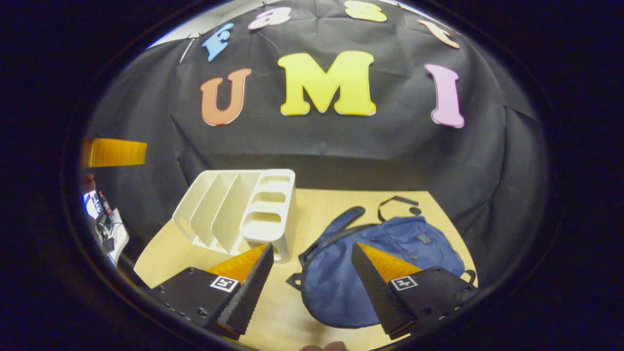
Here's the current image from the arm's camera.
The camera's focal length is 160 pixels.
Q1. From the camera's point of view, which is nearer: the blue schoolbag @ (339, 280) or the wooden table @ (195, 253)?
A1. The blue schoolbag

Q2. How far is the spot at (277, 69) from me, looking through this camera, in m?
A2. 0.46m

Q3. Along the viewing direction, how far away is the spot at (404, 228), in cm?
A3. 40cm

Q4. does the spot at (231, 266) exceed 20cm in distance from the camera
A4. No

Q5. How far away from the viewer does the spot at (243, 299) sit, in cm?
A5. 6cm

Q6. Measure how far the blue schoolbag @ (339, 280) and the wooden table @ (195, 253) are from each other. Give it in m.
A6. 0.47m

